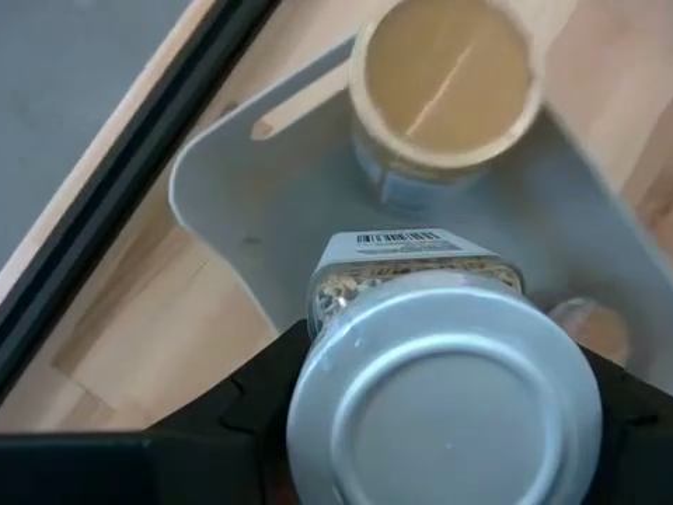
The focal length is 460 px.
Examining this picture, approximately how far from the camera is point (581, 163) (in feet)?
0.532

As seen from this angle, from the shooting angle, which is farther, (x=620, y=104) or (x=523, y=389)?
(x=620, y=104)

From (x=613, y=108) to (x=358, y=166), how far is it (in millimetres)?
148

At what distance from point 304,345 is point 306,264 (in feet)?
0.509

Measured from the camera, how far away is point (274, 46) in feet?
0.845

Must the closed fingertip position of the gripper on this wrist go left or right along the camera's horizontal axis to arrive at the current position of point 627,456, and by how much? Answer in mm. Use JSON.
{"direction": "right", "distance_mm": 20}

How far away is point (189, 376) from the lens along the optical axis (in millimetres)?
248

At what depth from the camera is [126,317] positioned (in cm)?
25.3

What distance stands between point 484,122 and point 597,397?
0.091 metres

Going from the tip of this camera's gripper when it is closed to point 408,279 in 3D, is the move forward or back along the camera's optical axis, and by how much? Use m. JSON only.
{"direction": "back", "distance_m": 0.040}

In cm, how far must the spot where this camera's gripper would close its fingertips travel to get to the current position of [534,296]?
15.1

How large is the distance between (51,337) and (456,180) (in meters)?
0.232

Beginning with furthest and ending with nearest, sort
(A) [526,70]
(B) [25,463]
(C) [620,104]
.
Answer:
(C) [620,104] → (A) [526,70] → (B) [25,463]

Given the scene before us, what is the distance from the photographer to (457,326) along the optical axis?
61mm

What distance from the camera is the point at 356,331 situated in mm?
63

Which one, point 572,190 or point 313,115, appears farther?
point 313,115

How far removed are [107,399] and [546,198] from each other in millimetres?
245

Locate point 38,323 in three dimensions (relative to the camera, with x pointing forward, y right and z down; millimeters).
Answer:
(244, -153, 37)

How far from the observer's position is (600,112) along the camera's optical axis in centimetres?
24.4

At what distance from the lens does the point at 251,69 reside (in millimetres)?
257

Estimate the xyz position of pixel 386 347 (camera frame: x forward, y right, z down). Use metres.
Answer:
(0.062, 0.007, 0.013)

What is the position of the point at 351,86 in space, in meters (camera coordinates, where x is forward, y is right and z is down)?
(0.135, 0.005, -0.049)

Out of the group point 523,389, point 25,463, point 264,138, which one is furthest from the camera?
point 264,138

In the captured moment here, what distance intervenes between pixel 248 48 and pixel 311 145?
7.3 centimetres

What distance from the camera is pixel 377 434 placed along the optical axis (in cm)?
6.2

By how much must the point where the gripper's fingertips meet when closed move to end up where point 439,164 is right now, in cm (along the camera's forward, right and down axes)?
(2.3, 1.2, -4.6)

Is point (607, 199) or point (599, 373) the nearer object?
point (599, 373)
